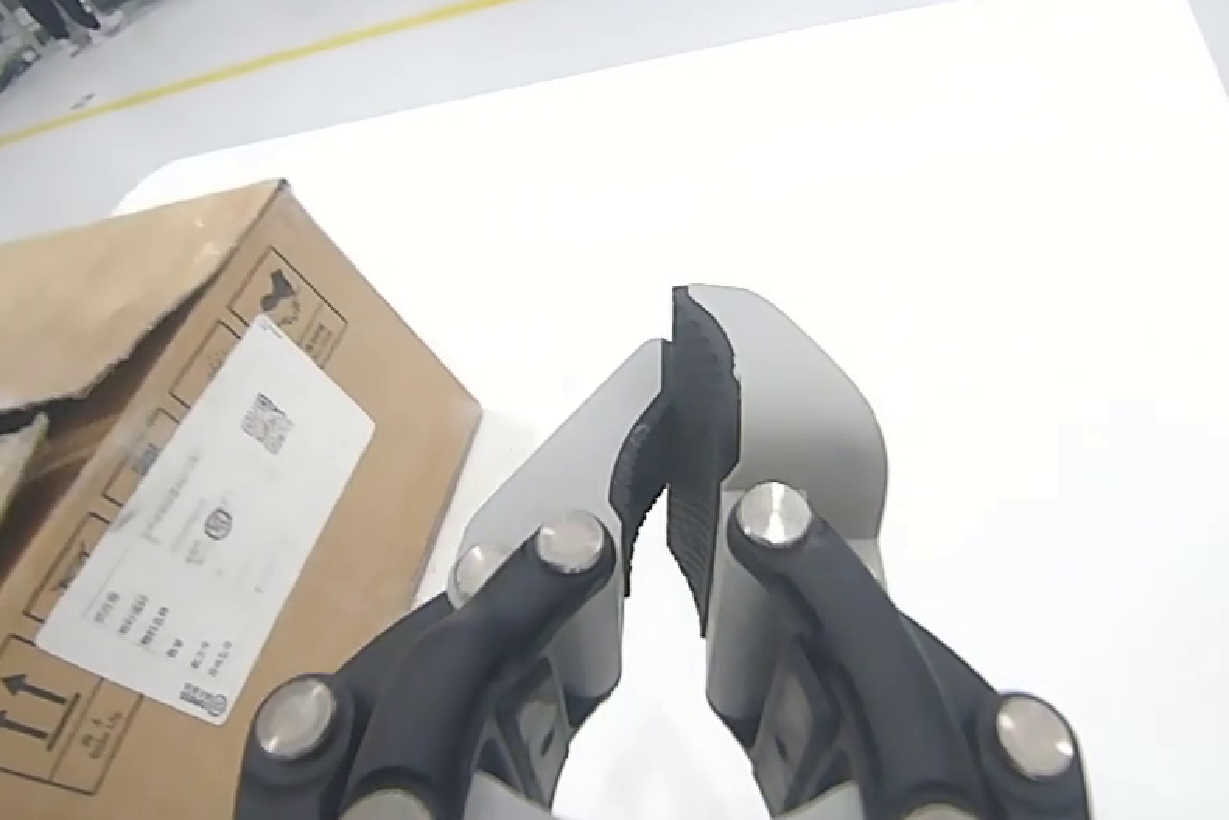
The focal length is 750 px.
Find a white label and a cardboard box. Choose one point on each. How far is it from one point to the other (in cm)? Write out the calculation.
White label: at (181, 593), depth ≈ 24.6 cm
Cardboard box: at (35, 410), depth ≈ 24.5 cm
Offset across the image ≈ 8.0 cm
Depth offset = 24.6 - 24.5 = 0.1 cm
Straight-line distance = √(offset across the image² + depth offset²) = √(8.0² + 0.1²) = 8.0 cm
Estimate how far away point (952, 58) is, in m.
0.47
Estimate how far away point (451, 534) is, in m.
0.37
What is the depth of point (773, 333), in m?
0.11
